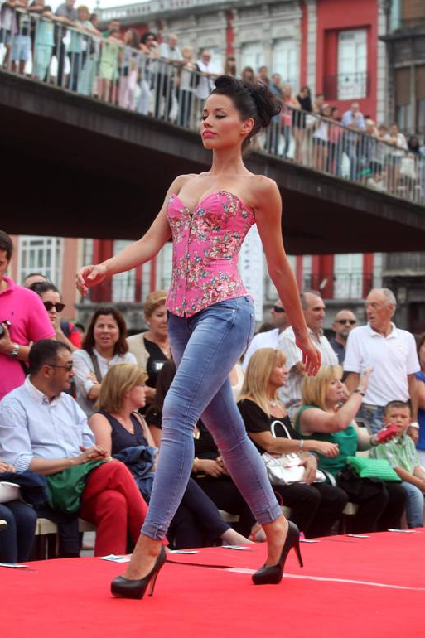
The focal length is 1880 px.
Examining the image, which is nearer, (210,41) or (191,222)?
(191,222)

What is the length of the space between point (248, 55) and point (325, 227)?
107 feet

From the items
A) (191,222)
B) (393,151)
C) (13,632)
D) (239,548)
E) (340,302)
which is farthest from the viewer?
(340,302)

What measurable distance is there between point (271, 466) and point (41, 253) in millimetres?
67033

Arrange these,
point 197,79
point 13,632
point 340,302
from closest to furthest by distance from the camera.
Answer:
1. point 13,632
2. point 197,79
3. point 340,302

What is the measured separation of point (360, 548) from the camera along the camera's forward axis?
33.5 ft

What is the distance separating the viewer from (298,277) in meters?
68.3

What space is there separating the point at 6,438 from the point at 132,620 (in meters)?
4.50

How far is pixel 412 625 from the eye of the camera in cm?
610

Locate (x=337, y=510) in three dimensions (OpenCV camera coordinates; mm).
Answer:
(876, 1343, 13147)

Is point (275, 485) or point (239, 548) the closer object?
point (239, 548)

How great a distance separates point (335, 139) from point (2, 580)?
28.0 m

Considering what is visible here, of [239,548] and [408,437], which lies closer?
[239,548]

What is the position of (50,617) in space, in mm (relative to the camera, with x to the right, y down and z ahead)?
(-543, 998, 6280)

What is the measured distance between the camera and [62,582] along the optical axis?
7595mm

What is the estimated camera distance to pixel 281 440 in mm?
12564

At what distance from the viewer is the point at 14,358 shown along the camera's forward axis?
11560 mm

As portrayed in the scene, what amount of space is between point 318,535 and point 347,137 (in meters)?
22.9

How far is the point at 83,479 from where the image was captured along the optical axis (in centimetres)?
1063

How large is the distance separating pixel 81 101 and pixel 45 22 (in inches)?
95.5

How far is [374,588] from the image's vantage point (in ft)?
24.7

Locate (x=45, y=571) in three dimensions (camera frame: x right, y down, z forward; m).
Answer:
(-0.72, 1.09, 8.16)

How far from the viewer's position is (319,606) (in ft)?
22.3
